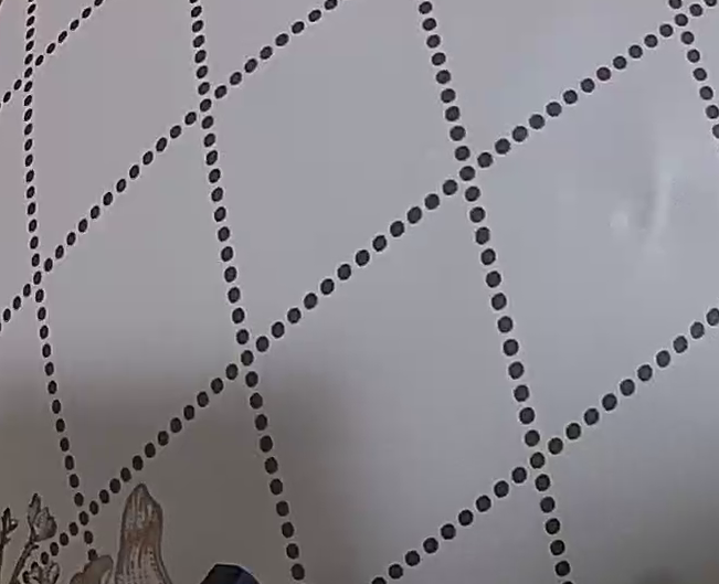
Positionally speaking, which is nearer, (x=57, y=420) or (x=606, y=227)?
(x=606, y=227)

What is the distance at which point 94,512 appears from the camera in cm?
15.8

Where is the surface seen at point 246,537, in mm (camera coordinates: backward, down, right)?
(-147, 55, -27)

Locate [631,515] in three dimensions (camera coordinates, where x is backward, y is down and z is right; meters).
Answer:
(-0.128, 0.046, 0.056)

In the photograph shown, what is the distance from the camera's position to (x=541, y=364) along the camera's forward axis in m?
0.14

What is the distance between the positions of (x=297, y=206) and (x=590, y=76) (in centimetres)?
7.2

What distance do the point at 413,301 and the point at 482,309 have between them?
0.01m

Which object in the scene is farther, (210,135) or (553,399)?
(210,135)

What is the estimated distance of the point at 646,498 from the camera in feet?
0.42

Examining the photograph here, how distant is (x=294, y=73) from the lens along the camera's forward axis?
0.16 meters

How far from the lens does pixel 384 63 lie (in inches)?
6.00

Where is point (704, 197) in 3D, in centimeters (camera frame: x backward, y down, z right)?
(-13.2, -2.2, 7.3)

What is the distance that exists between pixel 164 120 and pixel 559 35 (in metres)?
0.10

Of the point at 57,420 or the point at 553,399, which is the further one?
the point at 57,420

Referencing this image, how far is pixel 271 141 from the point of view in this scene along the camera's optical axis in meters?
0.16

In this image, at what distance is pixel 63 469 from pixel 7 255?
61 mm

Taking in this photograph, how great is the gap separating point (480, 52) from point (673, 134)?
1.85 inches

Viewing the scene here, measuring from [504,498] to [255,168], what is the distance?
0.305 feet

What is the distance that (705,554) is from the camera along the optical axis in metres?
0.12

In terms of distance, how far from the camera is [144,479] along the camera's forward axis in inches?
6.10

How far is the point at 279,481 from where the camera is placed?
0.481 feet
